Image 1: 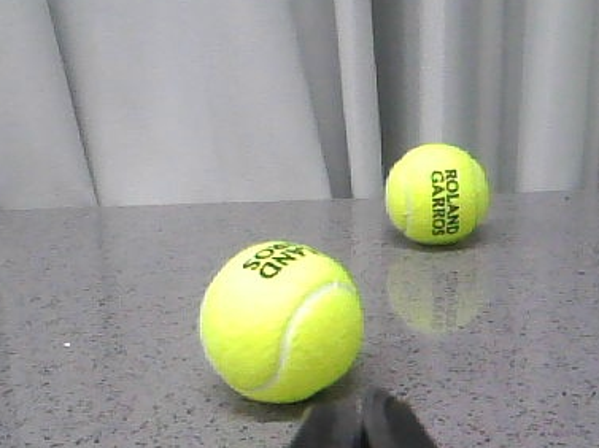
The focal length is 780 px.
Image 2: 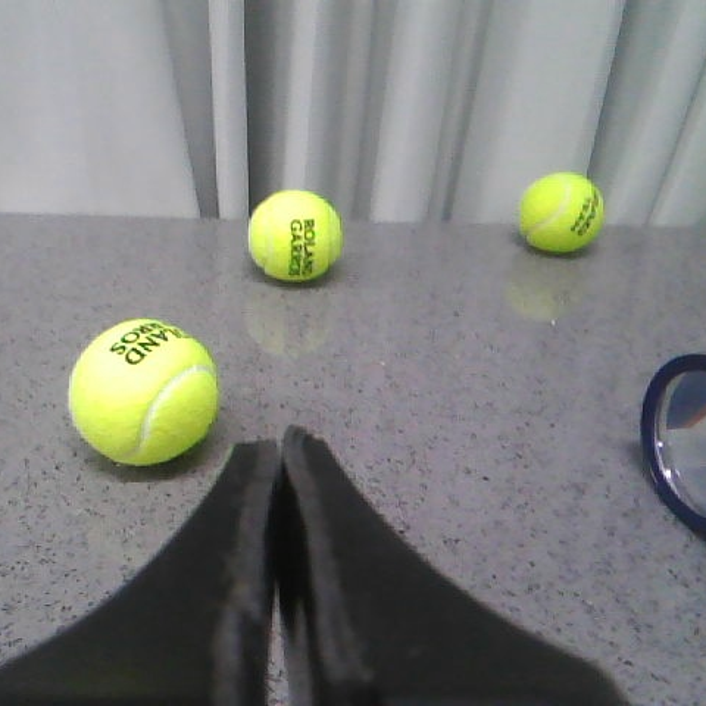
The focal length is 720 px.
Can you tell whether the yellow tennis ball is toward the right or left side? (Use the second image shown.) left
